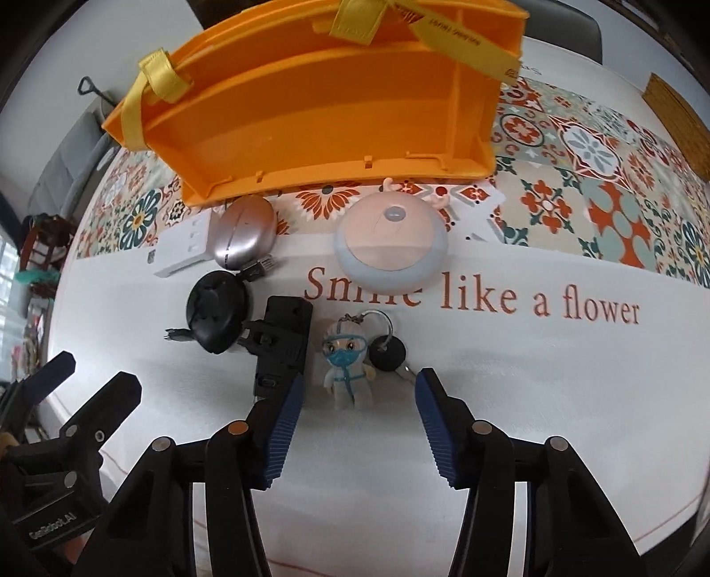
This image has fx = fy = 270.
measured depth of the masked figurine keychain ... 150 millimeters.
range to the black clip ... 161 millimeters.
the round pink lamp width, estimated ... 68 millimeters.
